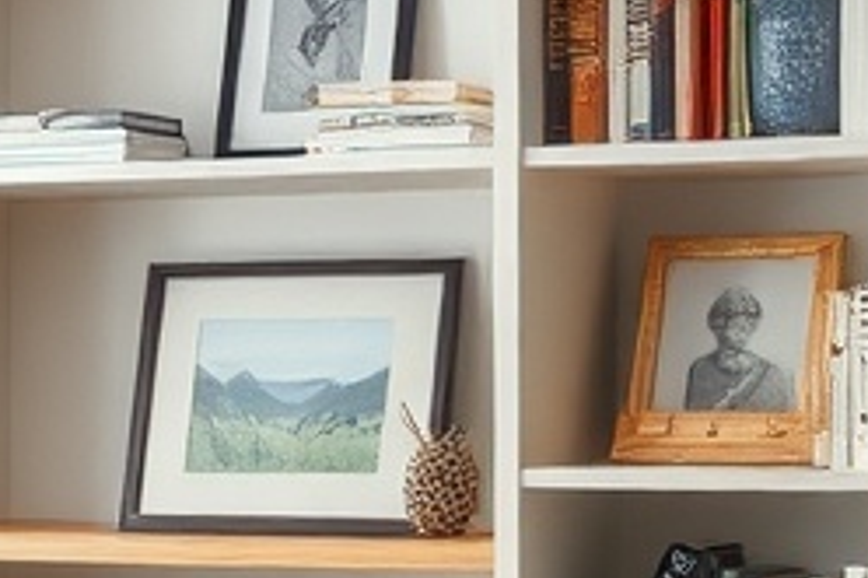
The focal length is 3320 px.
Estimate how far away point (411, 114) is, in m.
4.406
